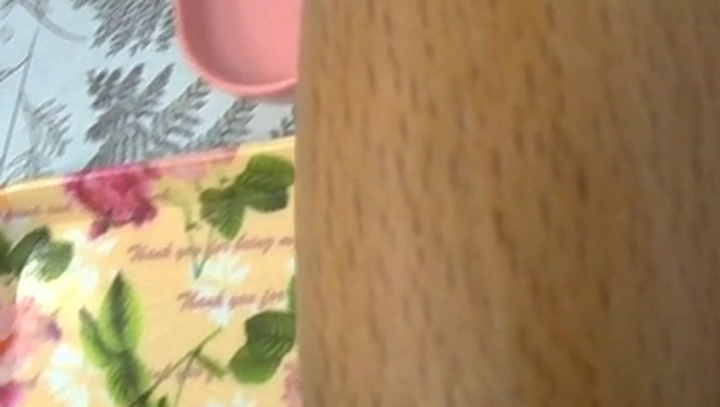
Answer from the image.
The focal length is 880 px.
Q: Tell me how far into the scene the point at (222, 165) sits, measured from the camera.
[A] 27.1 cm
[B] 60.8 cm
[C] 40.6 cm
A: A
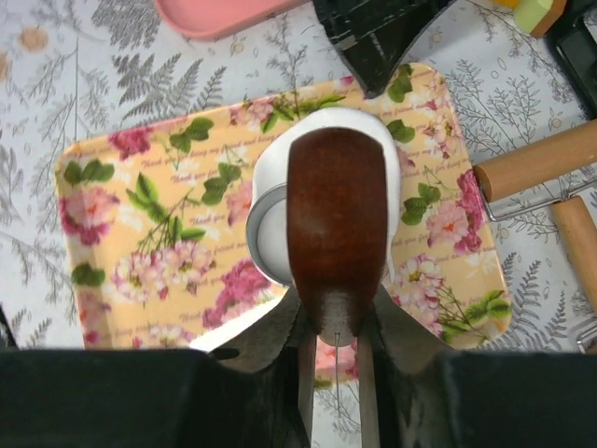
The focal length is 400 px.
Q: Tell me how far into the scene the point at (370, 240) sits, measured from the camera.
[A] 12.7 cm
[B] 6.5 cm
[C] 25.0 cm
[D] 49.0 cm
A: B
